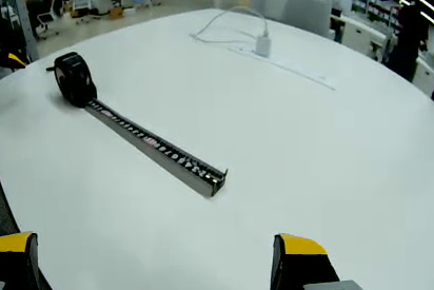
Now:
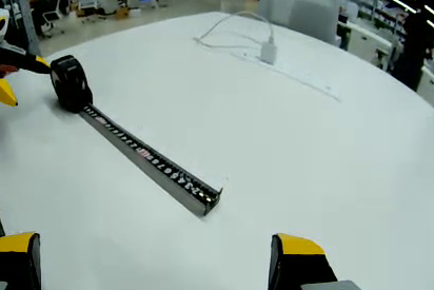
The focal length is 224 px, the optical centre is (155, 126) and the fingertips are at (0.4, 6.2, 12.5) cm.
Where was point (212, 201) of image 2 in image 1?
[218, 182]
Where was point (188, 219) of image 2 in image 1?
[194, 201]
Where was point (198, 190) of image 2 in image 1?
[205, 172]
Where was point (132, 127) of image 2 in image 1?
[137, 118]
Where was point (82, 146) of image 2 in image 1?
[87, 138]
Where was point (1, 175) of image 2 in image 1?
[9, 169]
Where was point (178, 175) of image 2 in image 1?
[185, 160]
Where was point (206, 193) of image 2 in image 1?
[212, 175]
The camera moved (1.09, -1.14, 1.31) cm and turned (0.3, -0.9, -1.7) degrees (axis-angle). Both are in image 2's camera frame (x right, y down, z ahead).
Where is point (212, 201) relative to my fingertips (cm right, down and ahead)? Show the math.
In image 1: (218, 182)
Lens distortion: too large to triangulate
Estimated depth: about 19.7 cm
Right of the camera: about 5.4 cm
Down from the camera: about 7.1 cm
Offset = (right, down, depth) - fingertips = (5.4, 7.1, 19.7) - (0.4, 6.2, 12.5) = (5.0, 0.9, 7.2) cm
Would the fingertips close on that exact spot? no
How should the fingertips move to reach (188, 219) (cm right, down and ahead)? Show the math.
In image 1: (194, 201)
Lens distortion: too large to triangulate
Estimated depth: about 19.7 cm
Right of the camera: about 3.1 cm
Down from the camera: about 8.9 cm
Offset = (right, down, depth) - fingertips = (3.1, 8.9, 19.7) - (0.4, 6.2, 12.5) = (2.7, 2.7, 7.2) cm
Would the fingertips close on that exact spot? no
